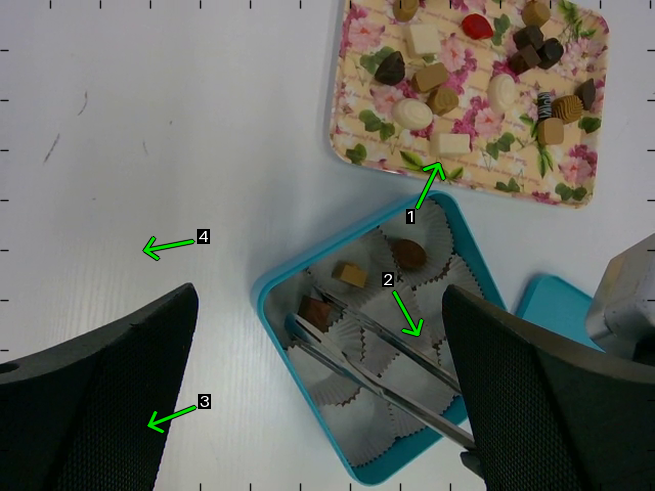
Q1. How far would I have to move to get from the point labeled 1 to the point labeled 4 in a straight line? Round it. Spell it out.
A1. Twenty-seven centimetres.

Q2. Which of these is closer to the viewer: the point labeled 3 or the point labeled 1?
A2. The point labeled 3.

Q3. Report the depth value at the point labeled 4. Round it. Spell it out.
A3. Thirty-one centimetres.

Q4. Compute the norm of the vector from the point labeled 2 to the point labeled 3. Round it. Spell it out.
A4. Twenty-seven centimetres.

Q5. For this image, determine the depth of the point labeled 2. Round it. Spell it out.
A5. Thirty-five centimetres.

